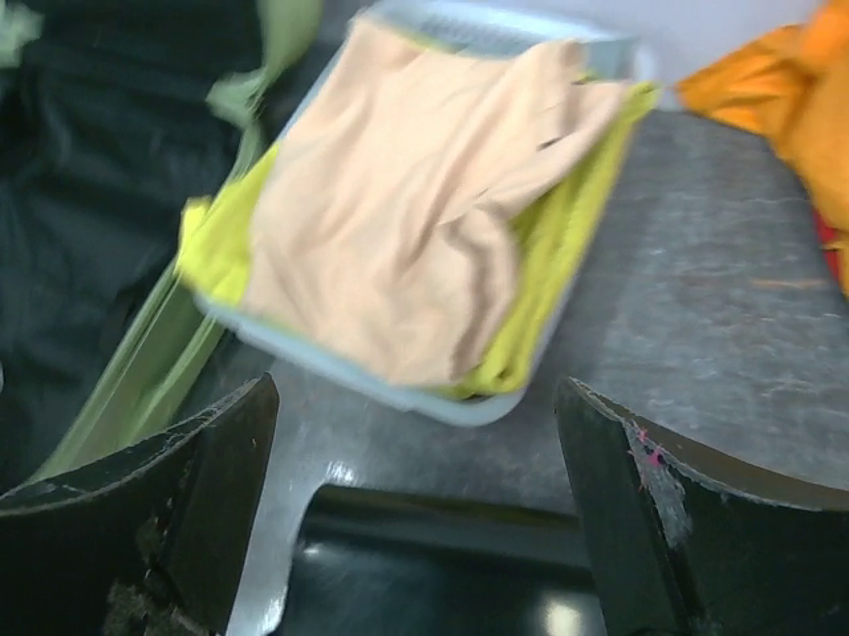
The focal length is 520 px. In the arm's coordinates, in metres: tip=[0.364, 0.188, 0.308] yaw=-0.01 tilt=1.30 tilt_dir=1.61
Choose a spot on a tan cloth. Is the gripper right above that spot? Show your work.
Tan cloth: pixel (385, 257)
Going straight down, the gripper lands at: (477, 496)
Gap right in the image ≈ -0.045 m
Gap up in the image ≈ 0.139 m
Image right, in the arm's axes = (cos(yaw), sin(yaw)) = (cos(-0.01), sin(-0.01)) = (1.000, -0.010)
Image up, in the arm's axes = (-sin(yaw), cos(yaw)) = (0.010, 1.000)
Move = gap right × image right + gap up × image up = -0.045 × (1.000, -0.010) + 0.139 × (0.010, 1.000) = (-0.044, 0.139) m
Goal = tip + move = (0.364, 0.188) + (-0.044, 0.139) = (0.320, 0.327) m
Distance to move = √((-0.044)² + 0.139²) = 0.146 m
Lined up (within 0.02 m)? 0.146 ≥ 0.02, so no
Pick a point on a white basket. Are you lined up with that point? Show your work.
White basket: pixel (482, 29)
Going straight down, the gripper lands at: (477, 496)
Gap right in the image ≈ 0.030 m
Gap up in the image ≈ 0.389 m
Image right, in the arm's axes = (cos(yaw), sin(yaw)) = (cos(-0.01), sin(-0.01)) = (1.000, -0.010)
Image up, in the arm's axes = (-sin(yaw), cos(yaw)) = (0.010, 1.000)
Move = gap right × image right + gap up × image up = 0.030 × (1.000, -0.010) + 0.389 × (0.010, 1.000) = (0.034, 0.389) m
Goal = tip + move = (0.364, 0.188) + (0.034, 0.389) = (0.398, 0.577) m
Distance to move = √(0.034² + 0.389²) = 0.390 m
Lined up (within 0.02 m)? 0.390 ≥ 0.02, so no
